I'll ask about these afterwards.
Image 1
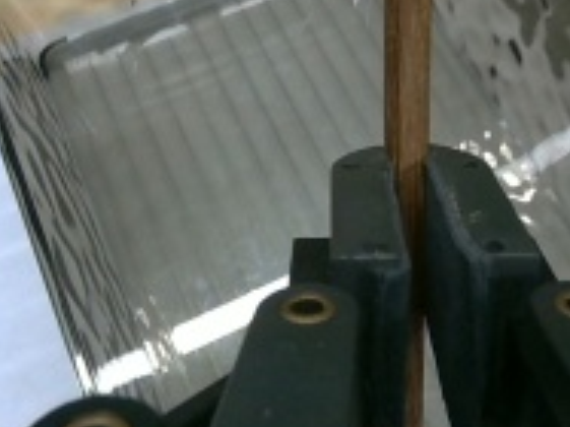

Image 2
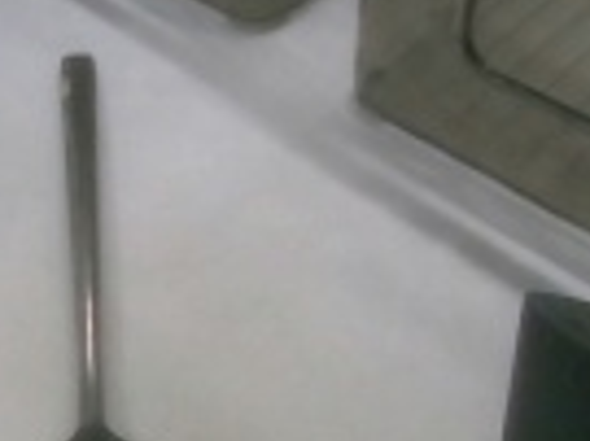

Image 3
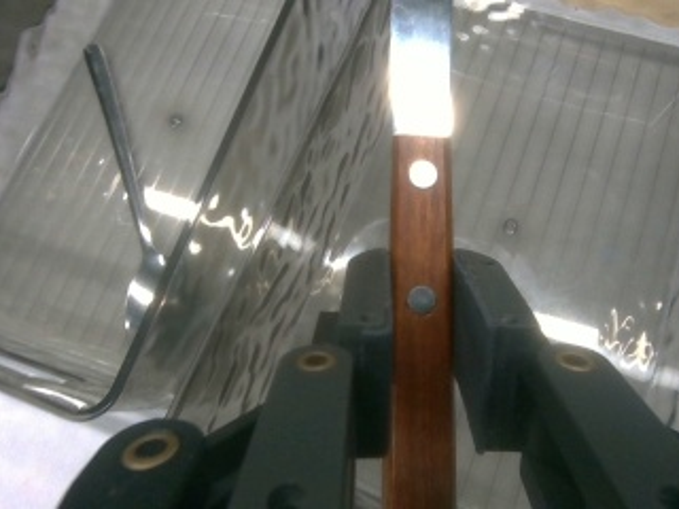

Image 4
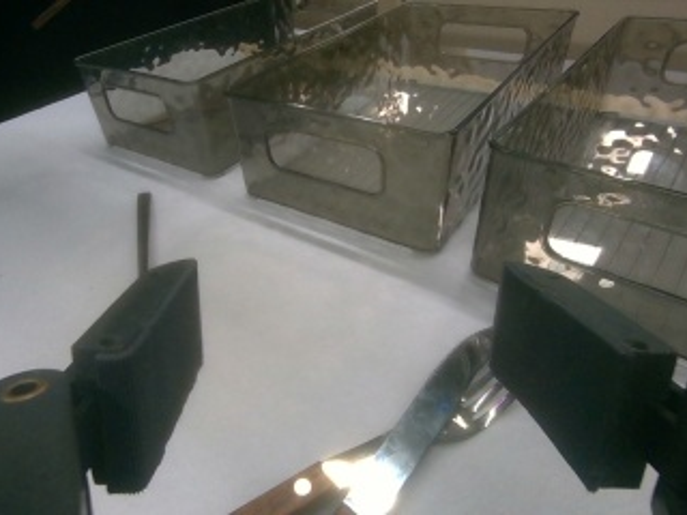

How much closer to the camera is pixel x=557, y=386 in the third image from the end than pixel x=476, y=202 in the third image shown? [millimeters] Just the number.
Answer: 118
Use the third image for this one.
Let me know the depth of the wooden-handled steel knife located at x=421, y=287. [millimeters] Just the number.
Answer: 83
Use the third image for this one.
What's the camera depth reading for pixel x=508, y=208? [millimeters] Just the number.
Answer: 211
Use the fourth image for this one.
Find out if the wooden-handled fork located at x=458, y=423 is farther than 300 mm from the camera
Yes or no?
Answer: no
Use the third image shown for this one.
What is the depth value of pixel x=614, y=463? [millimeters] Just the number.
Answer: 46
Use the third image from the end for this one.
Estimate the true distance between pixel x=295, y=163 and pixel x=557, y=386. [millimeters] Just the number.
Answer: 163
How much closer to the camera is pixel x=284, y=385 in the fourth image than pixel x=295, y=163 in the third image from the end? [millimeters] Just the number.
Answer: 42
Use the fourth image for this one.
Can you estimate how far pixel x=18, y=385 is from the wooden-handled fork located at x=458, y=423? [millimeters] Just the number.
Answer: 167
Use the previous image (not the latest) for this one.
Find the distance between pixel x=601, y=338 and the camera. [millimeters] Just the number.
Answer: 188
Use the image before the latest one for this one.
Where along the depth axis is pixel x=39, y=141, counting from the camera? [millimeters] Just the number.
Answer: 259
